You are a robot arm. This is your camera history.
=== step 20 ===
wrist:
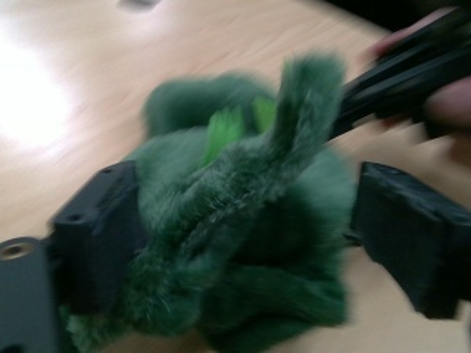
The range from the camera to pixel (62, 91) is 11 in.
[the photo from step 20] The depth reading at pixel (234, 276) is 5 in.
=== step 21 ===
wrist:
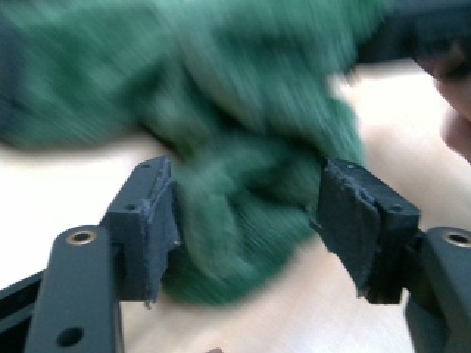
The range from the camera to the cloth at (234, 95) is 5 in.
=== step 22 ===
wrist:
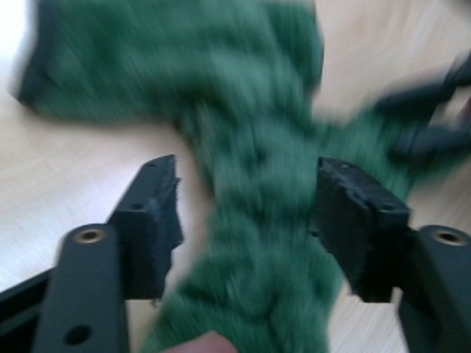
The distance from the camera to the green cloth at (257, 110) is 7 in.
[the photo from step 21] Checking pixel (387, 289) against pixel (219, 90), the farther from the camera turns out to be pixel (219, 90).
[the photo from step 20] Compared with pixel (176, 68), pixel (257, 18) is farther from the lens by 5 in.
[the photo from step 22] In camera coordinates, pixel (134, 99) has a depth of 6 in.
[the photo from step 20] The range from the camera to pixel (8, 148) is 9 in.
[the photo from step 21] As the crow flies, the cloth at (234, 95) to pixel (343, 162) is 2 in.
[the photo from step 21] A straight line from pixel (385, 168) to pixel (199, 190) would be 7 in long.
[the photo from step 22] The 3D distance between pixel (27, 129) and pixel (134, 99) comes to 2 in.
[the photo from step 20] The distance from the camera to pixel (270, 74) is 14 in.
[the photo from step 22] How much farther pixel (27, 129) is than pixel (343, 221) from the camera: 2 in.
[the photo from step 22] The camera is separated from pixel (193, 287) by 4 in.
